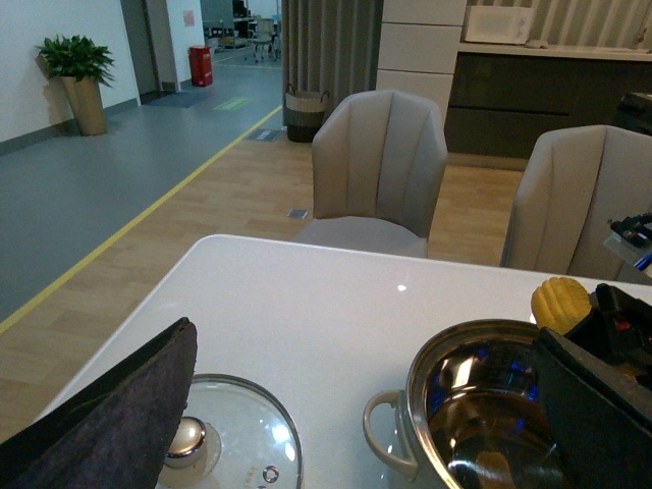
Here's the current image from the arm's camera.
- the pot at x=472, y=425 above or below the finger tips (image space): below
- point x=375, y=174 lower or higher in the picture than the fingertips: higher
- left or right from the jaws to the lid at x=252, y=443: left
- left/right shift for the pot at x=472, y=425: 14.5 centimetres right
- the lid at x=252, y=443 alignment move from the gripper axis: 9.1 centimetres left, 34.5 centimetres down
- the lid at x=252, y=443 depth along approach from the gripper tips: 20.8 centimetres
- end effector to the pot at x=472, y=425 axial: 19.7 centimetres
